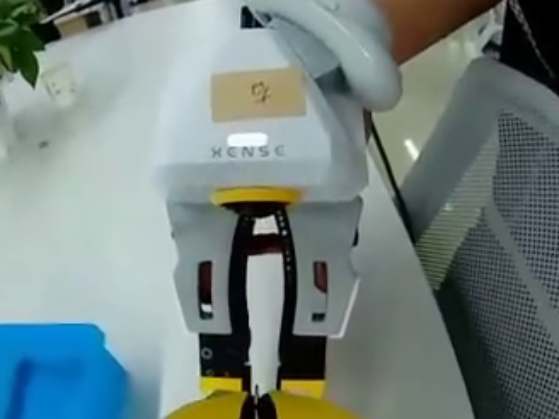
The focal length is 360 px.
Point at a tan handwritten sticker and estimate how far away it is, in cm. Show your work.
Position in the image: (258, 92)
Opposite edges: (212, 98), (304, 91)
Size in the image = sqrt((304 - 212)^2 + (98 - 91)^2) = 92 px
Physical size: about 2.4 cm
Distance = focal length * physical size / size in the image = 360 * 2.4 / 92 = 9.4 cm
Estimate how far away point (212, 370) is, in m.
0.158
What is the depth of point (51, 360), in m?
0.234
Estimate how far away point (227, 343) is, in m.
0.159
